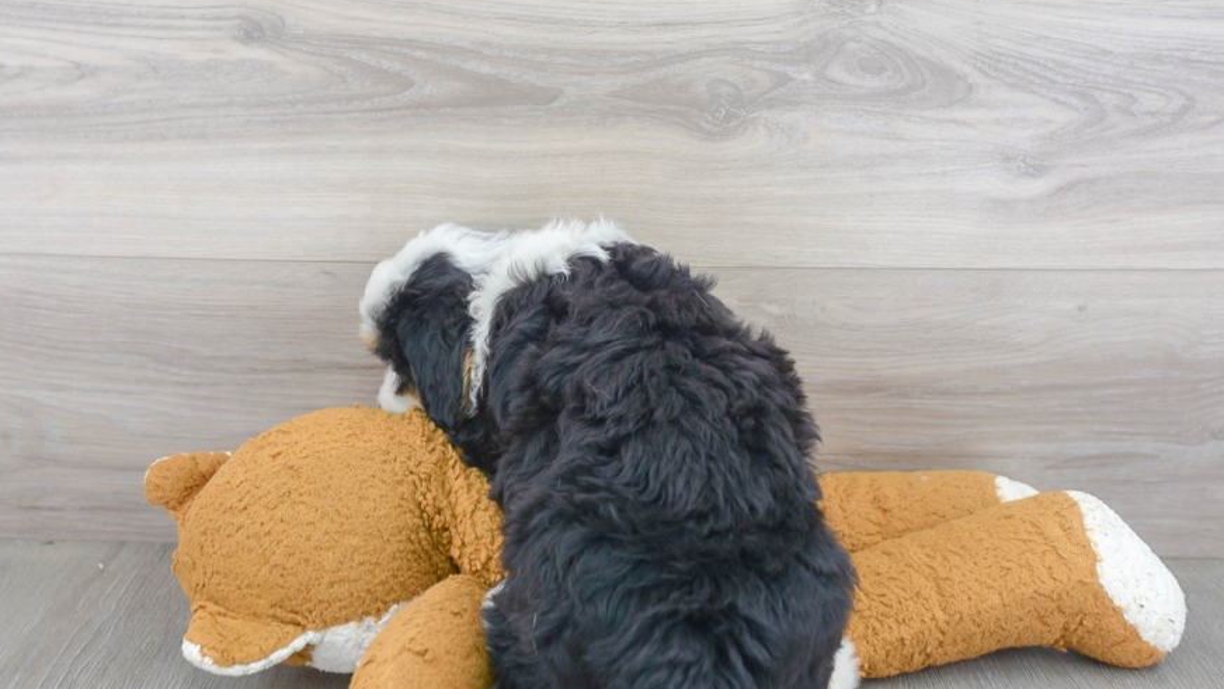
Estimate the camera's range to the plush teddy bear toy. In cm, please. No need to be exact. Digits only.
77
